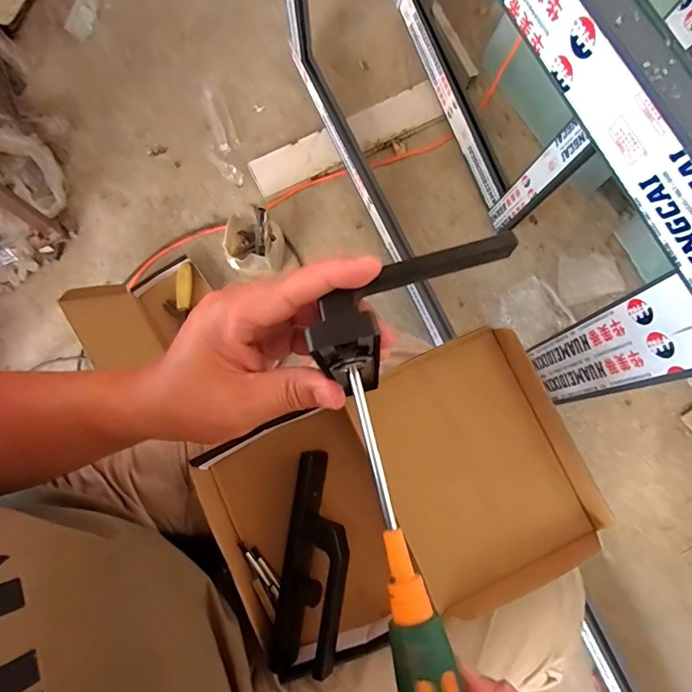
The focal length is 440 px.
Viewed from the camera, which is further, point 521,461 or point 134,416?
point 521,461

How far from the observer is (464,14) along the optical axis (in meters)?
1.139

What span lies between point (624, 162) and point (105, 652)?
464mm

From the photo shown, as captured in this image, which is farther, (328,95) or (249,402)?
(328,95)

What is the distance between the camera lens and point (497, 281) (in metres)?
0.949

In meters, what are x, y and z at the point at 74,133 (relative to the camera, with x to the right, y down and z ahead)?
(-0.658, -0.517, 1.073)

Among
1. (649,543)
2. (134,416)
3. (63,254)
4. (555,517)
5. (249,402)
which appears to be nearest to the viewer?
(249,402)

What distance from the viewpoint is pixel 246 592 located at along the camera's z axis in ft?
1.281

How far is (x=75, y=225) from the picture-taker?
40.45 inches

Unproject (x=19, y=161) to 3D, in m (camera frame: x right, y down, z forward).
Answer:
(-0.747, -0.422, 1.011)

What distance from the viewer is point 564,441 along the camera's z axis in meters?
0.361

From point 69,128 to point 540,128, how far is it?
1.142 metres

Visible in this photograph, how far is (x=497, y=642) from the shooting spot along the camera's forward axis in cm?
35.8

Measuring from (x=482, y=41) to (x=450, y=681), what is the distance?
1.406 m

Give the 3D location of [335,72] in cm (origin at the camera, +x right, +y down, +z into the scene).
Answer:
(-2.6, -66.0, 106.6)

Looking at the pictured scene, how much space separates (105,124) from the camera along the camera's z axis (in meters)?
1.062

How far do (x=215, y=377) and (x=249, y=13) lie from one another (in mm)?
1244

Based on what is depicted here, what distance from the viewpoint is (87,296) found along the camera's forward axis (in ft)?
2.916

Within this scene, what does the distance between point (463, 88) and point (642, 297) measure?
909mm

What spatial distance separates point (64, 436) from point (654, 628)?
105.3cm

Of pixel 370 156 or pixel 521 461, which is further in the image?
pixel 370 156

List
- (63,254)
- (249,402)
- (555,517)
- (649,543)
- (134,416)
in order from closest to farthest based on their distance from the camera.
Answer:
(249,402) < (134,416) < (555,517) < (649,543) < (63,254)

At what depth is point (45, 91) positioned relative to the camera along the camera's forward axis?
110.6 centimetres
